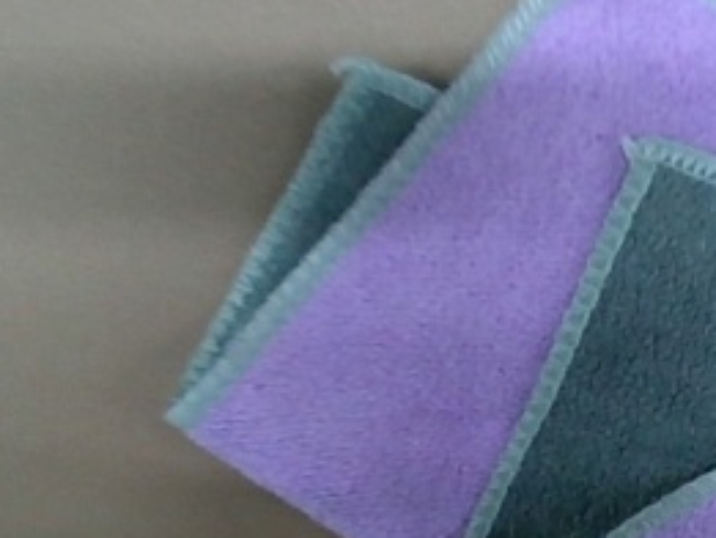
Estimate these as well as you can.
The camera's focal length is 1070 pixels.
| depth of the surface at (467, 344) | 0.223 m |
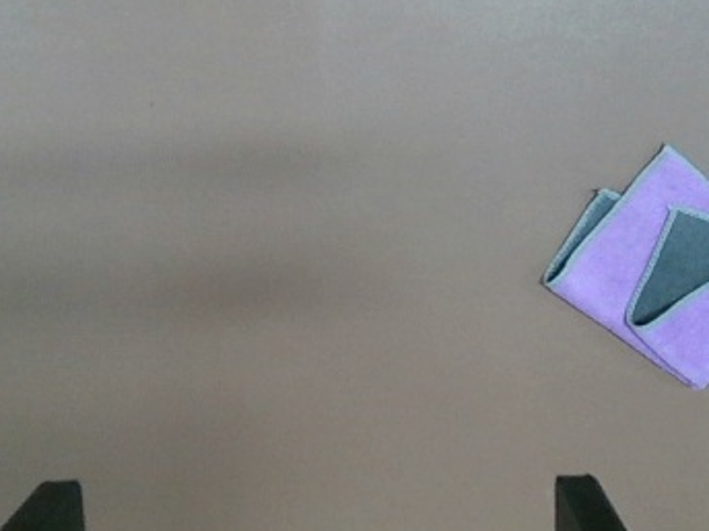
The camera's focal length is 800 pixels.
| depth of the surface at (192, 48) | 0.597 m |
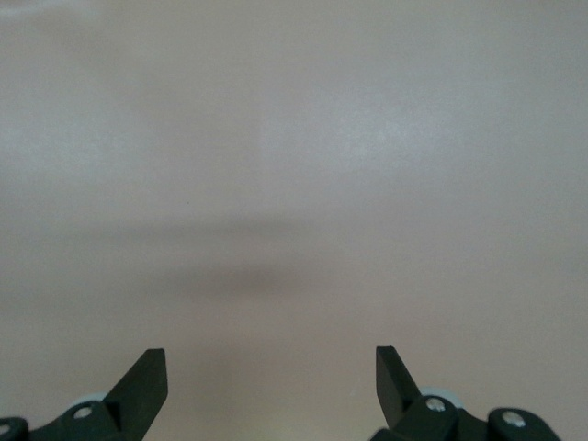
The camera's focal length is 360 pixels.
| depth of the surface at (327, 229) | 0.609 m |
